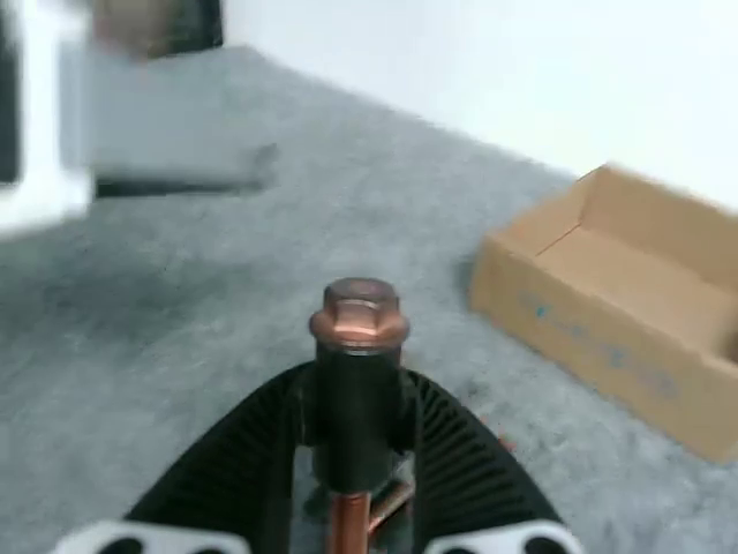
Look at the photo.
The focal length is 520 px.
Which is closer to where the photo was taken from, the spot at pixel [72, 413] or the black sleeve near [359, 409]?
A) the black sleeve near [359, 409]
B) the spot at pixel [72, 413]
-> A)
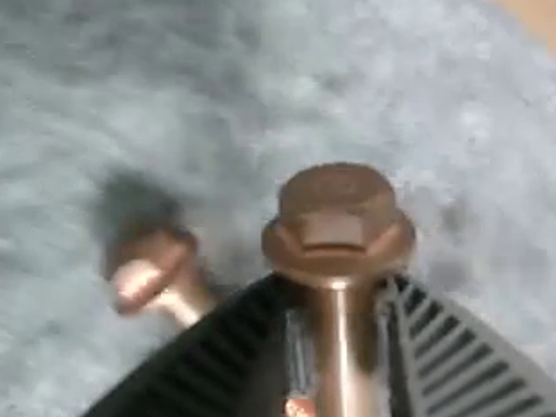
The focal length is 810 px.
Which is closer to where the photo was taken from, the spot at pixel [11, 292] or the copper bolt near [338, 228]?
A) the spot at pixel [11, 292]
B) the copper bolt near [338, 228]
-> B)
